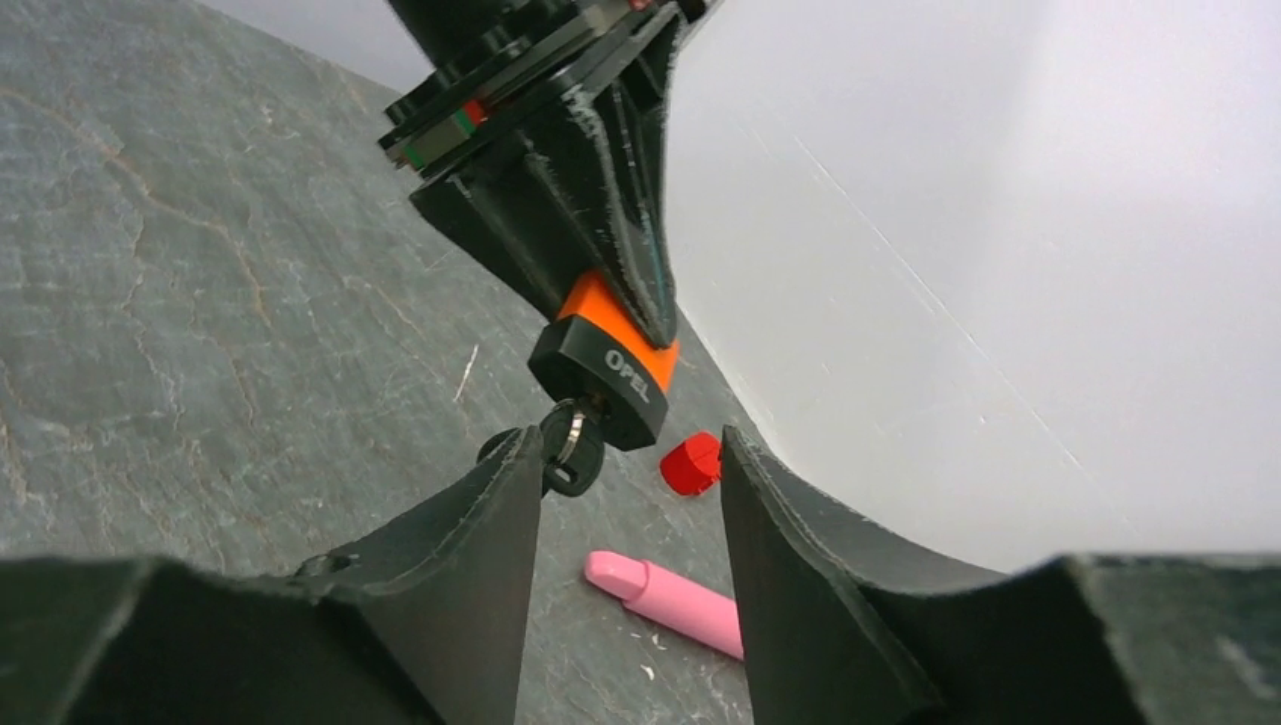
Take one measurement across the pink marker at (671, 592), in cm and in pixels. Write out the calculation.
Real size ≈ 3.0 cm
Edges: (658, 621), (679, 576)
Apparent size = √((679 - 658)² + (621 - 576)²) = 50 px
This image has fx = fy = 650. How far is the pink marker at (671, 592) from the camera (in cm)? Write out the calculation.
Distance from the camera = focal length · real size / apparent size = 650 · 3.0 / 50 = 39.0 cm
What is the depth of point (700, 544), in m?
0.521
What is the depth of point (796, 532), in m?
0.086
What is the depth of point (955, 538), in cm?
63.6
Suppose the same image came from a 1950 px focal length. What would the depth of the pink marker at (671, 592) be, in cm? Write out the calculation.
Distance from the camera = focal length · real size / apparent size = 1950 · 3.0 / 50 = 117.0 cm
